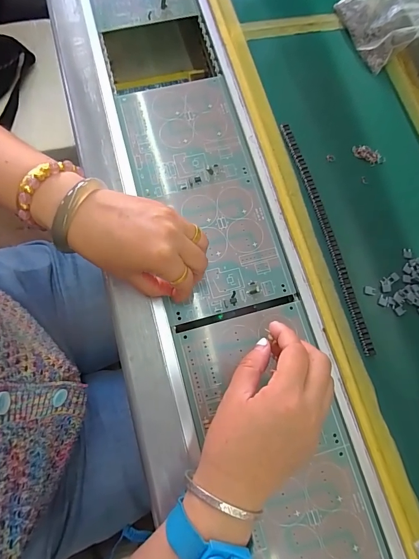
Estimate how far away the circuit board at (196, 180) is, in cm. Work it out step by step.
Edge pixels: (173, 85), (231, 310)
Actual size ≈ 23.7 cm
Size in the image = √((231 − 173)² + (310 − 85)²) = 232 px
Focal length ≈ 350 px
Depth = focal length × actual size / size in the image = 350 × 23.7 / 232 = 35.8 cm
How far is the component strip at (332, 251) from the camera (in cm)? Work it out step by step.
Edge pixels: (284, 123), (372, 356)
Actual size ≈ 23.6 cm
Size in the image = √((372 − 284)² + (356 − 123)²) = 249 px
Depth = focal length × actual size / size in the image = 350 × 23.6 / 249 = 33.2 cm
